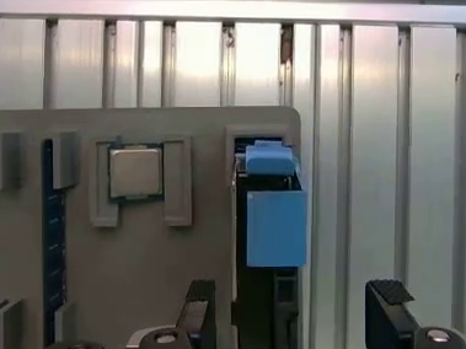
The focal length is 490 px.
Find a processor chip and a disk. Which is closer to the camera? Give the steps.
Processor chip: at (135, 171), depth: about 31.0 cm
Disk: at (273, 224), depth: about 16.9 cm
Compare the depths: 16.9 < 31.0
Closer to the camera: disk
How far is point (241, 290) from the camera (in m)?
0.173
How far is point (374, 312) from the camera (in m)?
0.139
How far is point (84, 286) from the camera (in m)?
0.317
